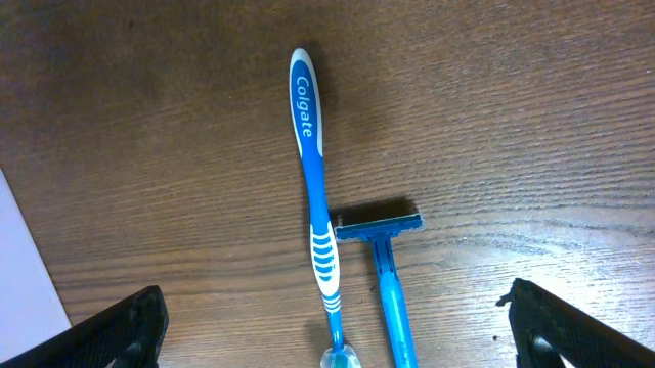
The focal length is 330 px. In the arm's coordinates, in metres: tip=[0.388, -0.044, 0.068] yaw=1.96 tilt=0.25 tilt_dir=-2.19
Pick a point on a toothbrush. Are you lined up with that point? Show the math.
Toothbrush: pixel (325, 261)
Spot straight below the gripper: (343, 226)
Error right in the picture: about -0.008 m
Error up in the picture: about -0.017 m
Picture right, in the arm's axes = (cos(yaw), sin(yaw)) = (cos(1.96), sin(1.96)) = (-0.379, 0.925)
Picture up, in the arm's axes = (-sin(yaw), cos(yaw)) = (-0.925, -0.379)
Move = error right * picture right + error up * picture up = -0.008 * (-0.379, 0.925) + (-0.017) * (-0.925, -0.379) = (0.019, -0.001) m
Goal = tip + move = (0.388, -0.044) + (0.019, -0.001) = (0.407, -0.045) m
Distance to move = sqrt(0.019^2 + (-0.001)^2) = 0.019 m
Lined up (within 0.02 m)? 0.019 < 0.02, so yes
